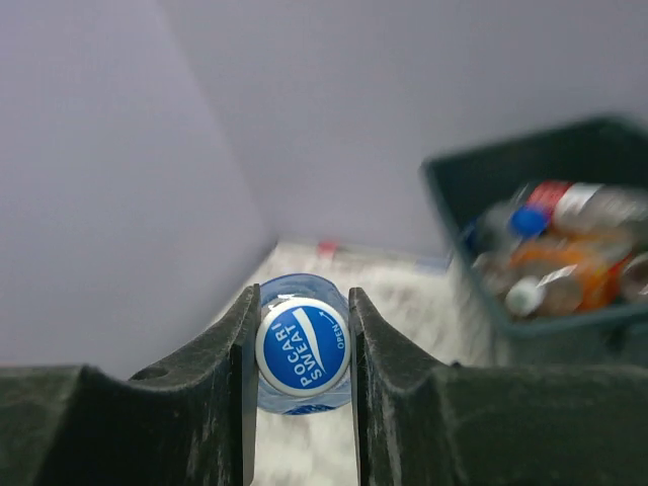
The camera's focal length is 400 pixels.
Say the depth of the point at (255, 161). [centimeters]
92.2 centimeters or so.

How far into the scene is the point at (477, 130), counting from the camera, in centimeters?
63.4 centimeters.

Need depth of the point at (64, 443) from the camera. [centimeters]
The point at (64, 443) sits about 3.8 centimeters away.

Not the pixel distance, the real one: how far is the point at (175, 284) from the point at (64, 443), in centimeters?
The distance is about 91.7 centimeters.

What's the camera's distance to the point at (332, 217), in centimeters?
Its depth is about 92.3 centimeters.

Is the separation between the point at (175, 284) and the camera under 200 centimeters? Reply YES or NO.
YES

